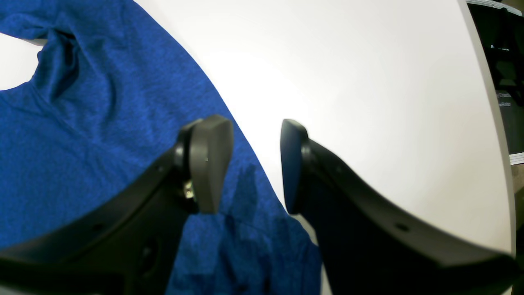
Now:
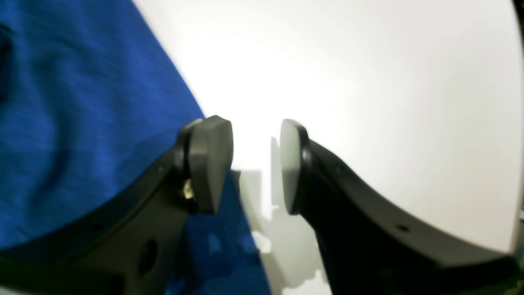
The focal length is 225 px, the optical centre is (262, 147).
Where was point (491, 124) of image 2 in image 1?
[417, 16]
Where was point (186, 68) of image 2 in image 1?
[176, 32]
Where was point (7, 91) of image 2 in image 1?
[80, 70]
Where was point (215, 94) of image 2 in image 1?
[196, 42]
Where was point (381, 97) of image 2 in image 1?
[314, 18]
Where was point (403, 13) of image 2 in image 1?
out of view
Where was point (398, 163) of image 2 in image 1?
[339, 59]
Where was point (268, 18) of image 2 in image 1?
out of view
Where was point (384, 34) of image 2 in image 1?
out of view
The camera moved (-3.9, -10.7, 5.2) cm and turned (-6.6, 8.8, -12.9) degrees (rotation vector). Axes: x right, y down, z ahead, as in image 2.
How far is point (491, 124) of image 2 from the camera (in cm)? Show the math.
In image 1: (417, 16)
Lens distortion: small
With the camera's turn undone = (417, 16) rotated by (6.6, -8.8, 12.9) degrees = (405, 28)
Disparity in y = 28 - 124 = -96 px
Pixels from centre = 28 - 147 = -119 px
Depth = (focal length × move down - pixels from centre × move ahead) / disparity = (225 × (-10.7) - (-119) × 5.2) / (-96) = (-2407.5 - (-618.8)) / (-96) = -1788.7 / (-96) = 18.6 cm
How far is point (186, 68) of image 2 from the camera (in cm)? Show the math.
In image 1: (176, 32)
Lens distortion: small
With the camera's turn undone = (176, 32) rotated by (6.6, -8.8, 12.9) degrees = (161, -36)
Disparity in y = -36 - 68 = -104 px
Pixels from centre = -36 - 147 = -183 px
Depth = (focal length × move down - pixels from centre × move ahead) / disparity = (225 × (-10.7) - (-183) × 5.2) / (-104) = (-2407.5 - (-951.6)) / (-104) = -1455.9 / (-104) = 14.0 cm
